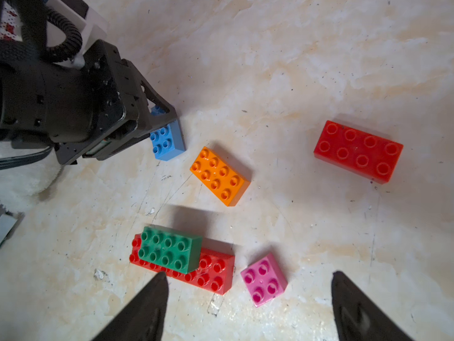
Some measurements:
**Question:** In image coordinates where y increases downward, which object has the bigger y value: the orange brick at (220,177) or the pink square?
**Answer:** The pink square

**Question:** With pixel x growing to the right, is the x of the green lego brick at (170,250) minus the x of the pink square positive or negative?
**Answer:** Negative

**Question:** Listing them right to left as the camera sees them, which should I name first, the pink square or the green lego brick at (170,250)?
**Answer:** The pink square

